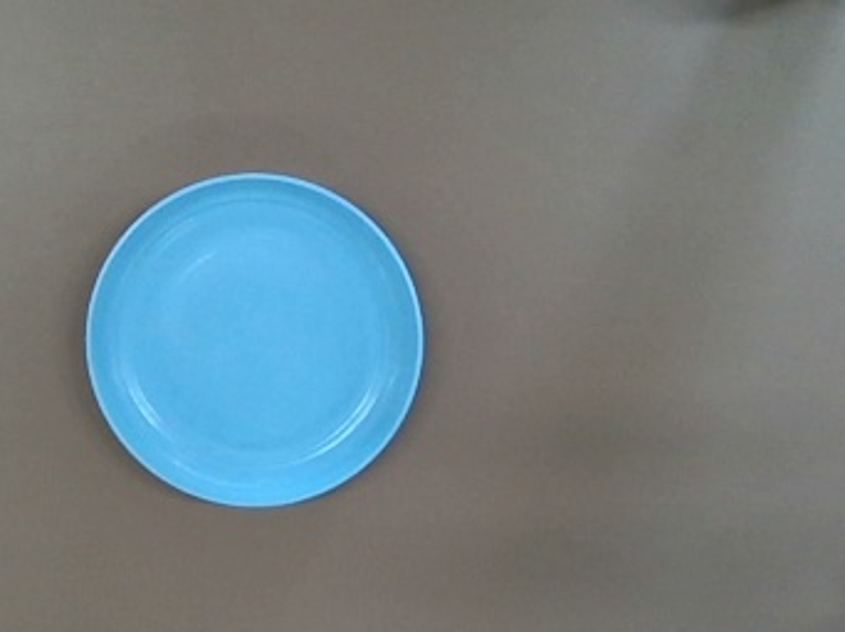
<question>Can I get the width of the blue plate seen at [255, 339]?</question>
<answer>That'd be about 20.3 centimetres.</answer>
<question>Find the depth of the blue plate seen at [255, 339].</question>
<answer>Roughly 58.5 centimetres from the viewpoint.</answer>
